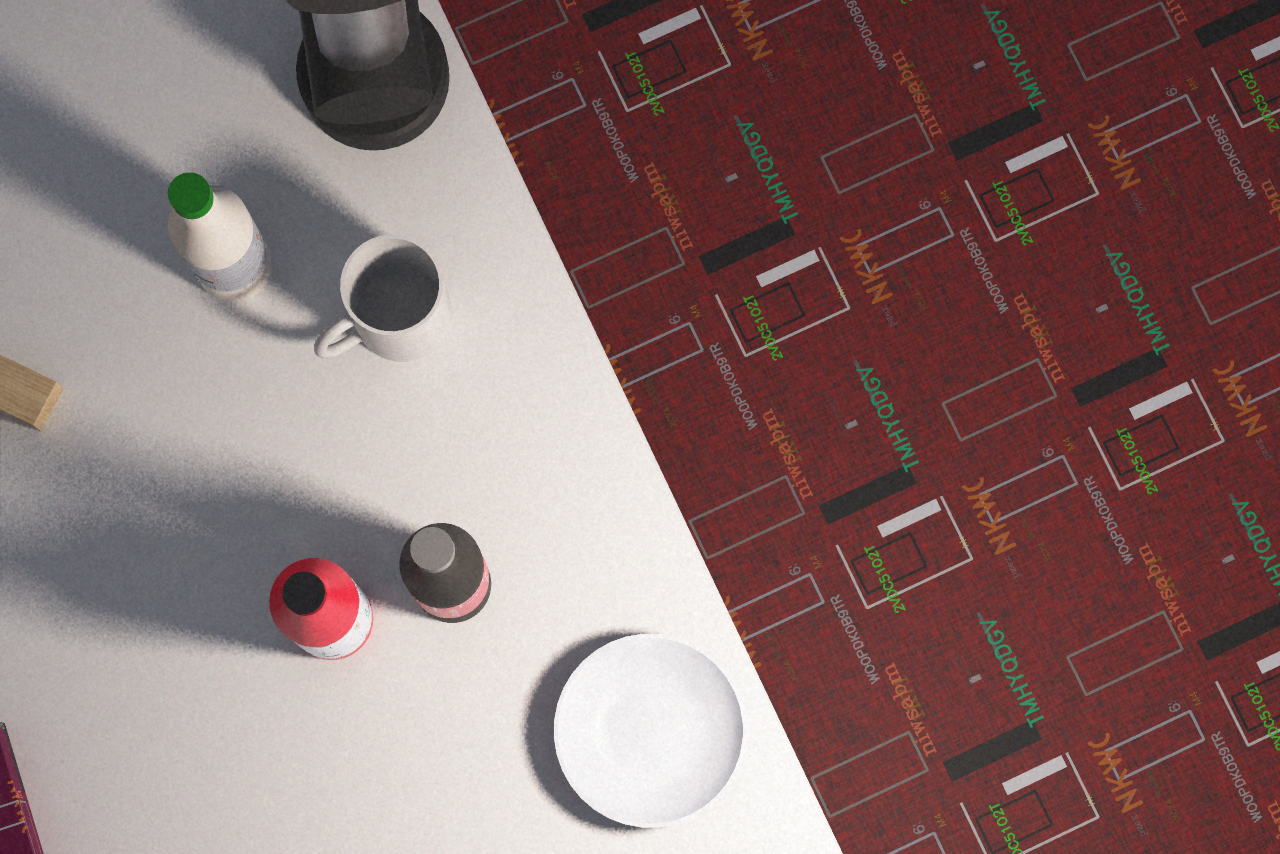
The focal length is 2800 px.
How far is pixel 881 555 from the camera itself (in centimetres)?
278.4

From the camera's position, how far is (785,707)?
9.052 feet

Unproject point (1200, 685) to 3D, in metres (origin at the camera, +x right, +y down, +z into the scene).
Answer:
(0.553, 0.255, 2.764)

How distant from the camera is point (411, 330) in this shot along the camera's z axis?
6.849 feet

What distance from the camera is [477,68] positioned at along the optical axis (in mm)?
2864

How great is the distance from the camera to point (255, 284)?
2175 millimetres

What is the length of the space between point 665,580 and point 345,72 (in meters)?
0.46

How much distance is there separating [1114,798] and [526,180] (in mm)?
851

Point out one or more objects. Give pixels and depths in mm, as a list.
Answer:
- mug [391,301]: 2196 mm
- bottle [321,609]: 1988 mm

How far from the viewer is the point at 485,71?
9.394 feet

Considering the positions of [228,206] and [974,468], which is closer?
[228,206]

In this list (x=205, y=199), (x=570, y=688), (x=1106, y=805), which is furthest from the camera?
(x=1106, y=805)

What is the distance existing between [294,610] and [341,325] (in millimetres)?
247

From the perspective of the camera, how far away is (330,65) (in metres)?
2.10

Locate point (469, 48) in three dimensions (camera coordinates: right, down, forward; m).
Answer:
(-0.174, -0.387, 2.867)

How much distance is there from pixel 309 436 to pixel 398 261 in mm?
153

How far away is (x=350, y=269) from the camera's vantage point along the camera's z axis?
6.918 feet

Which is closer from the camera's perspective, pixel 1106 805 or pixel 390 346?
pixel 390 346
